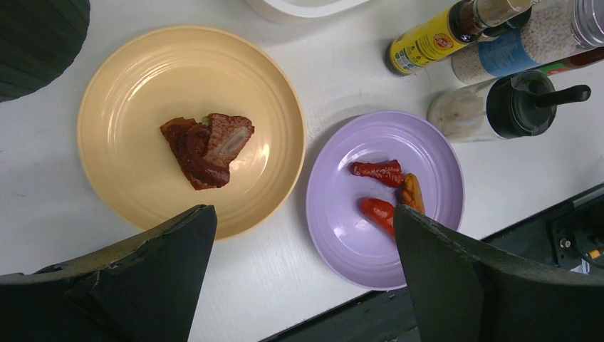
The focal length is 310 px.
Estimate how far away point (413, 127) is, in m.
0.354
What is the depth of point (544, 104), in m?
0.274
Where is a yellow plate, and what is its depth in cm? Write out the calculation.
Position in the image: (187, 71)
Edges: (79, 116), (305, 144)
Apparent size = √((305 - 79)² + (144 - 116)²) = 228 px
Actual size ≈ 19.9 cm
Depth = focal length · actual size / apparent size = 310 · 19.9 / 228 = 27.1 cm
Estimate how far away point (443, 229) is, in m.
0.108
